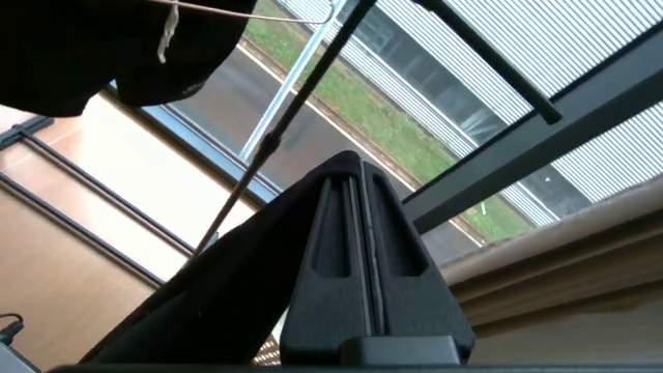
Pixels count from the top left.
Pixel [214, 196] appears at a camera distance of 1.492 metres.
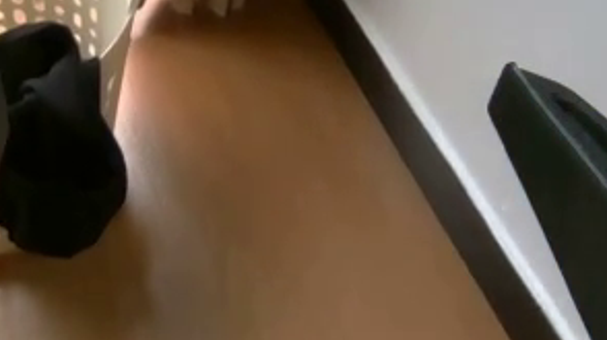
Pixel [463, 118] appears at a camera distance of 0.895 metres.
